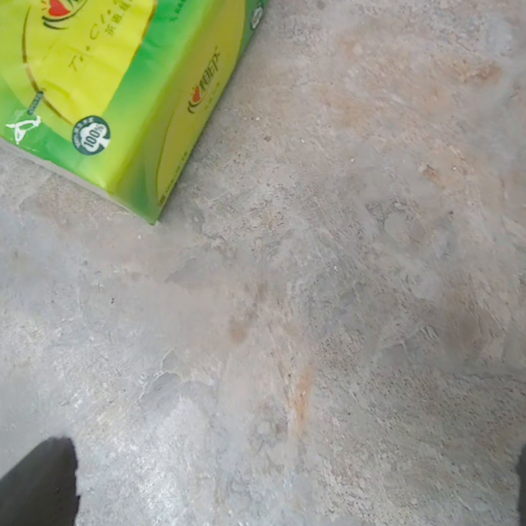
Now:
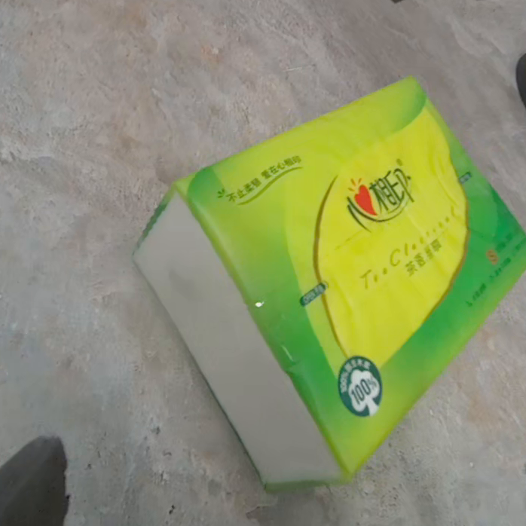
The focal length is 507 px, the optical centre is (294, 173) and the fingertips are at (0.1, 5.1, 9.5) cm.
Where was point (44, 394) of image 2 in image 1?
[11, 277]
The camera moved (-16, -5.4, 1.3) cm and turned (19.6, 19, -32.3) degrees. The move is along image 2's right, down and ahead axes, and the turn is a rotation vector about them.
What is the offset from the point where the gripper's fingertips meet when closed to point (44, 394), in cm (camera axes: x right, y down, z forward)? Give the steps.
Match in image 1: (11, 277)
Lens distortion: small
Without the rotation = (11, 277) rotated by (-19.6, -19, 32.3) degrees = (-390, 223)
Shift in x = -390 - 44 = -434 px
Pixels from centre = -390 - 294 = -684 px
Depth = (focal length × move right - pixels from centre × move ahead) / shift = (507 × (-16) - (-684) × 1.3) / (-434) = (-8112 - (-889.2)) / (-434) = -7222.8 / (-434) = 16.6 cm
Right of the camera ≈ -8.2 cm
Down from the camera ≈ 6.7 cm
Offset = (right, down, depth) - fingertips = (-8.2, 6.7, 16.6) - (0.1, 5.1, 9.5) = (-8.3, 1.6, 7.1) cm
Between the fingers? no
